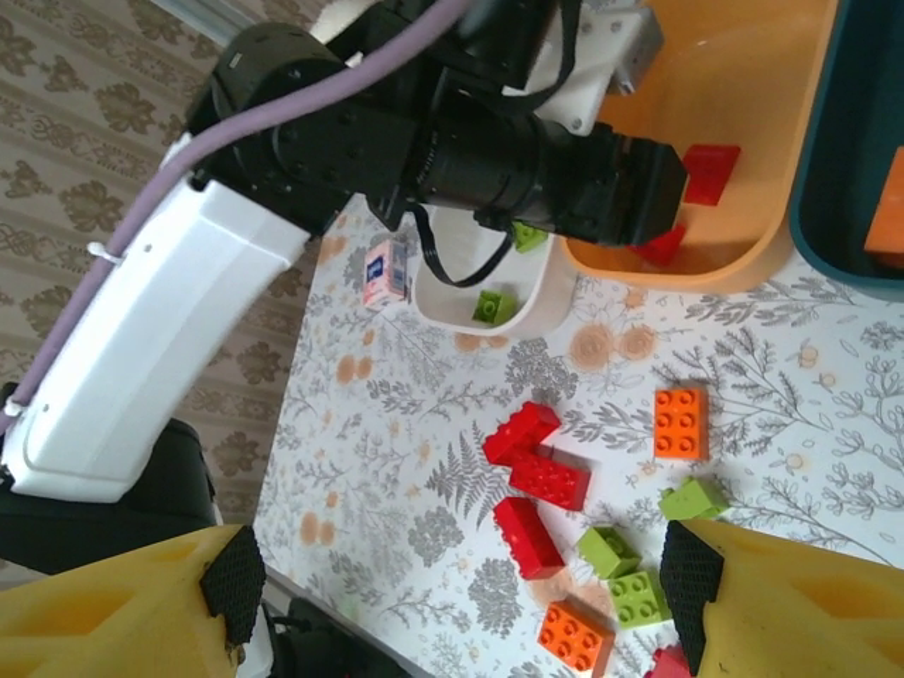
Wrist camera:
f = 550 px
**Question:** Which edge of the photo, left or right, is the orange lego at pixel [680, 417] farther from?
**Answer:** left

**Question:** If the arm picks up the orange lego at pixel [680, 417] and sets it down on the red lego at pixel [531, 547], is its sideways motion in the image rightward?
**Answer:** no

